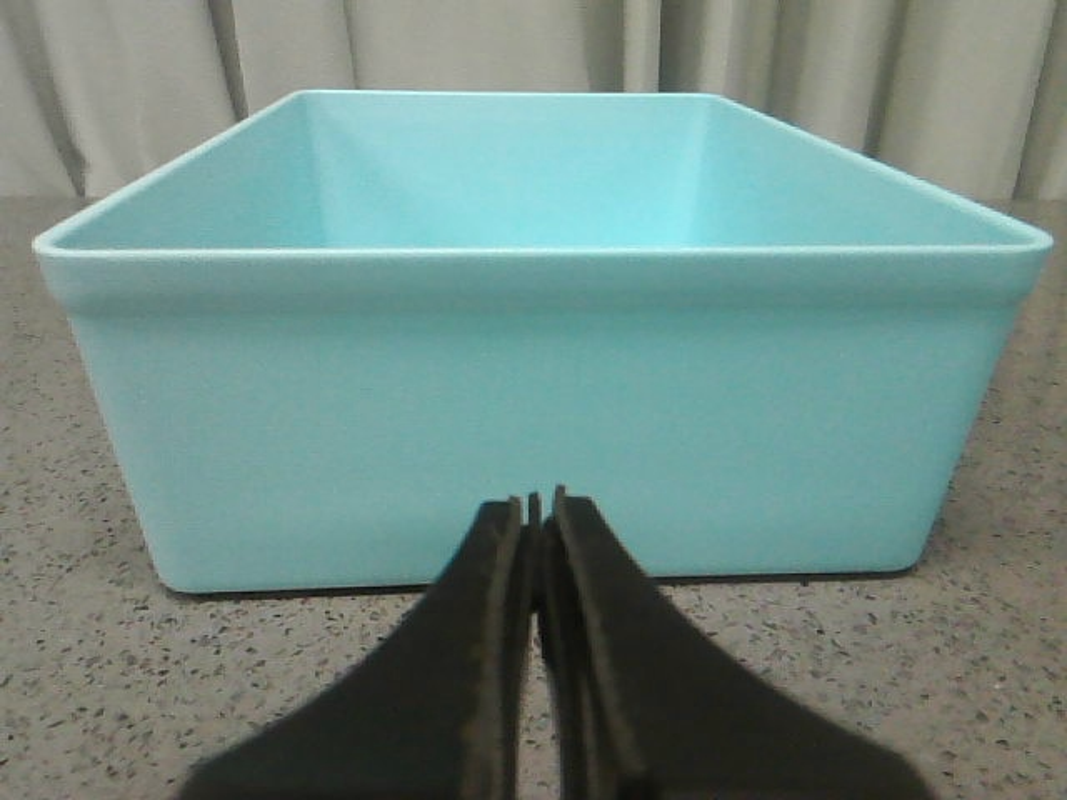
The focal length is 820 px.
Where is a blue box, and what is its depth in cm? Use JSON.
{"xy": [534, 417], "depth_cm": 20.4}
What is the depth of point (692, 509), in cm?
22.2
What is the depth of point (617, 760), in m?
0.062
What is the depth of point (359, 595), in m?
0.230
